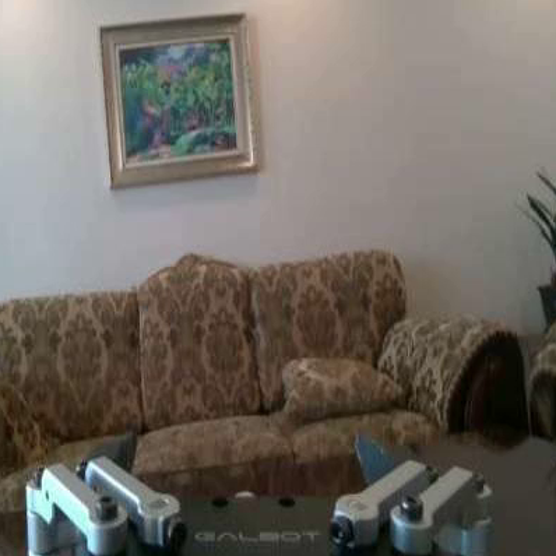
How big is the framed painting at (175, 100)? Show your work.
Physical span: about 78.5 cm
Endpoints: (107, 106), (252, 95)
Span in the image = sqrt((252 - 107)^2 + (106 - 95)^2) = 145 px
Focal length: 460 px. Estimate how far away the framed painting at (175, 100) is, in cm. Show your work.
Distance from the camera = focal length * physical span / span in the image = 460 * 78.5 / 145 = 249.0 cm
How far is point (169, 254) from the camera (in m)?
2.458
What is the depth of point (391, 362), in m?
1.983
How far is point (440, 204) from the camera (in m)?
2.529
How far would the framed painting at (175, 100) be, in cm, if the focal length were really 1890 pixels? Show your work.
Distance from the camera = focal length * physical span / span in the image = 1890 * 78.5 / 145 = 1023.2 cm
